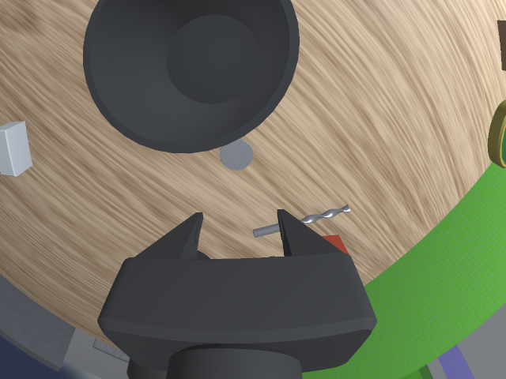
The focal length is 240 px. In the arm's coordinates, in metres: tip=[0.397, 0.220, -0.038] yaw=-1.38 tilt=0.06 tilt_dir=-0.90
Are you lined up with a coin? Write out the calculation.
Coin: pixel (236, 155)
Spot straight below the gripper: (238, 189)
Error right in the picture ≈ 0.000 m
Error up in the picture ≈ 0.031 m
Picture right, in the arm's axes = (cos(yaw), sin(yaw)) = (cos(-1.38), sin(-1.38)) = (0.190, -0.982)
Picture up, in the arm's axes = (-sin(yaw), cos(yaw)) = (0.982, 0.190)
Move = error right * picture right + error up * picture up = 0.000 * (0.190, -0.982) + 0.031 * (0.982, 0.190) = (0.030, 0.006) m
Target = tip + move = (0.397, 0.220) + (0.030, 0.006) = (0.427, 0.226) m
Distance to move = sqrt(0.030^2 + 0.006^2) = 0.031 m
Lined up (within 0.02 m)? 0.031 >= 0.02, so no
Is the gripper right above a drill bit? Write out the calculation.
Drill bit: pixel (305, 219)
Spot straight below the gripper: (238, 189)
Error right in the picture ≈ 0.057 m
Error up in the picture ≈ -0.032 m
Picture right, in the arm's axes = (cos(yaw), sin(yaw)) = (cos(-1.38), sin(-1.38)) = (0.190, -0.982)
Picture up, in the arm's axes = (-sin(yaw), cos(yaw)) = (0.982, 0.190)
Move = error right * picture right + error up * picture up = 0.057 * (0.190, -0.982) + (-0.032) * (0.982, 0.190) = (-0.021, -0.062) m
Target = tip + move = (0.397, 0.220) + (-0.021, -0.062) = (0.376, 0.158) m
Distance to move = sqrt((-0.021)^2 + (-0.062)^2) = 0.065 m
Lined up (within 0.02 m)? 0.065 >= 0.02, so no
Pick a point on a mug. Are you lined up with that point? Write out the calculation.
Mug: pixel (189, 68)
Spot straight below the gripper: (238, 189)
Error right in the picture ≈ -0.028 m
Error up in the picture ≈ 0.098 m
Picture right, in the arm's axes = (cos(yaw), sin(yaw)) = (cos(-1.38), sin(-1.38)) = (0.190, -0.982)
Picture up, in the arm's axes = (-sin(yaw), cos(yaw)) = (0.982, 0.190)
Move = error right * picture right + error up * picture up = -0.028 * (0.190, -0.982) + 0.098 * (0.982, 0.190) = (0.091, 0.046) m
Target = tip + move = (0.397, 0.220) + (0.091, 0.046) = (0.488, 0.266) m
Distance to move = sqrt(0.091^2 + 0.046^2) = 0.102 m
Lined up (within 0.02 m)? 0.102 >= 0.02, so no
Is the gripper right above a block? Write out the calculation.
Block: pixel (14, 149)
Spot straight below the gripper: (238, 189)
Error right in the picture ≈ -0.203 m
Error up in the picture ≈ 0.068 m
Picture right, in the arm's axes = (cos(yaw), sin(yaw)) = (cos(-1.38), sin(-1.38)) = (0.190, -0.982)
Picture up, in the arm's axes = (-sin(yaw), cos(yaw)) = (0.982, 0.190)
Move = error right * picture right + error up * picture up = -0.203 * (0.190, -0.982) + 0.068 * (0.982, 0.190) = (0.028, 0.212) m
Target = tip + move = (0.397, 0.220) + (0.028, 0.212) = (0.425, 0.432) m
Distance to move = sqrt(0.028^2 + 0.212^2) = 0.214 m
Lined up (within 0.02 m)? 0.214 >= 0.02, so no
